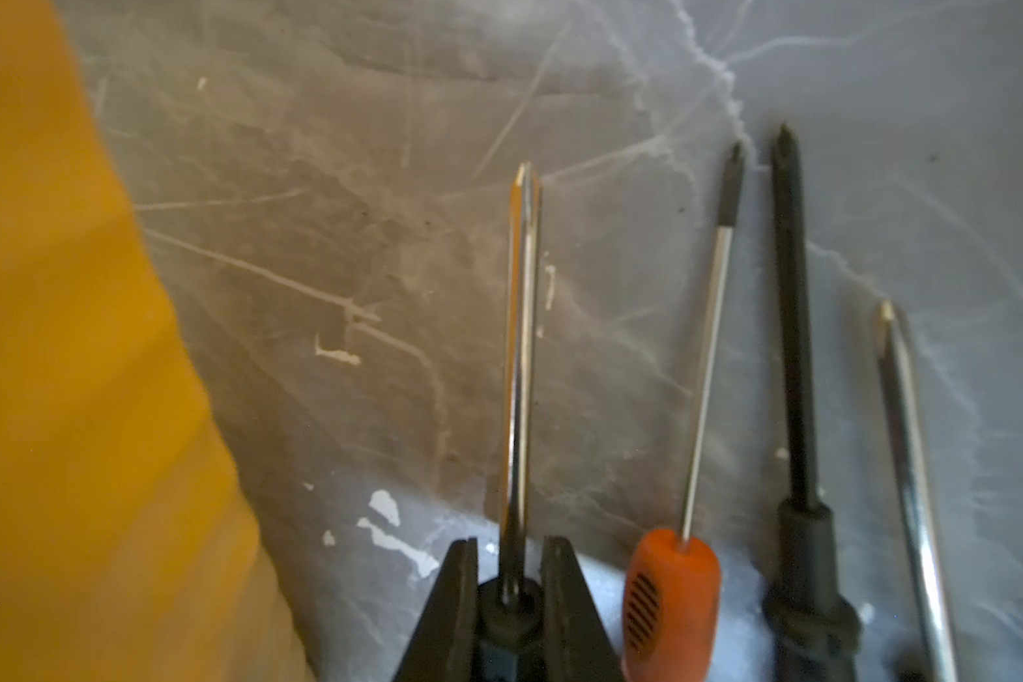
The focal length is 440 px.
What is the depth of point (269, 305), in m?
0.112
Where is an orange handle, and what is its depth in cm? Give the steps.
Pixel: (671, 599)
Edge pixels: (623, 611), (715, 622)
Size in the image = sqrt((715 - 623)**2 + (622 - 611)**2) = 93 px
Physical size ~ 1.8 cm
Distance = focal length * physical size / size in the image = 440 * 1.8 / 93 = 8.5 cm
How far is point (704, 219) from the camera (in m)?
0.084
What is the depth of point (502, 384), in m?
0.100
